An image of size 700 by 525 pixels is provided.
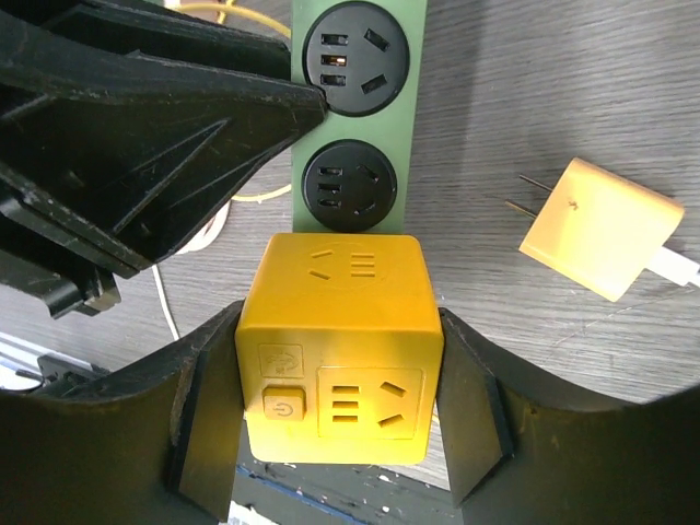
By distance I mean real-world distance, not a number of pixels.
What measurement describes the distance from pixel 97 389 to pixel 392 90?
124mm

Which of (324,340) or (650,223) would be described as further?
(650,223)

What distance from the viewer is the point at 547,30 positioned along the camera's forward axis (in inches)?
6.71

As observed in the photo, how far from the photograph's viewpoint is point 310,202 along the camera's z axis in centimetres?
16.6

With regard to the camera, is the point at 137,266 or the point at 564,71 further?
the point at 564,71

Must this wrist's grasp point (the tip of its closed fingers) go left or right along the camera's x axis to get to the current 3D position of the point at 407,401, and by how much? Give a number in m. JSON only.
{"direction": "right", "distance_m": 0.019}

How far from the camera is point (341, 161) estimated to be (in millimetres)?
158

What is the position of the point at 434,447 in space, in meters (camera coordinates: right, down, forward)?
(0.052, 0.117, 0.268)

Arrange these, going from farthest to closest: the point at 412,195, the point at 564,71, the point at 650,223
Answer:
the point at 412,195, the point at 564,71, the point at 650,223

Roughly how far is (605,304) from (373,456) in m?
0.126

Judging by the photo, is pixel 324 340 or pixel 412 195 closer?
pixel 324 340

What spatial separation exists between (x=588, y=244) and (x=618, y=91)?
0.061 metres

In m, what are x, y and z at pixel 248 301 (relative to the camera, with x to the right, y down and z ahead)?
(-0.030, 0.011, 0.125)

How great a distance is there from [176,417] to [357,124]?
115 millimetres

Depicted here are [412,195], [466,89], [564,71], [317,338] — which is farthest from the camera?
[412,195]

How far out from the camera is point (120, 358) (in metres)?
0.456

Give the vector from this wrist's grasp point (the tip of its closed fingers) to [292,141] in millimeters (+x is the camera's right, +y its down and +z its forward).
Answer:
(-18, -61, 3)

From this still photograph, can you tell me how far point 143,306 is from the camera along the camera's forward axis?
0.398 meters

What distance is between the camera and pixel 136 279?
0.390 meters

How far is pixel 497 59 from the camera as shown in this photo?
7.22 inches

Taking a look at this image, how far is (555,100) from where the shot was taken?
177mm

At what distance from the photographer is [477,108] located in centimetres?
19.4

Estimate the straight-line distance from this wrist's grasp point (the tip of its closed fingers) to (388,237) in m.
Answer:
0.032

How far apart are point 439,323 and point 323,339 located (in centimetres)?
3.3

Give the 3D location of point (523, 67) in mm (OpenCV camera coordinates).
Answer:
(72, -82, 179)

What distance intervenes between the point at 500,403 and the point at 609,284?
112 mm

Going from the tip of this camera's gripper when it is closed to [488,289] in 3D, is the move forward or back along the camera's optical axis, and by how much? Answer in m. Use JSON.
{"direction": "forward", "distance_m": 0.068}
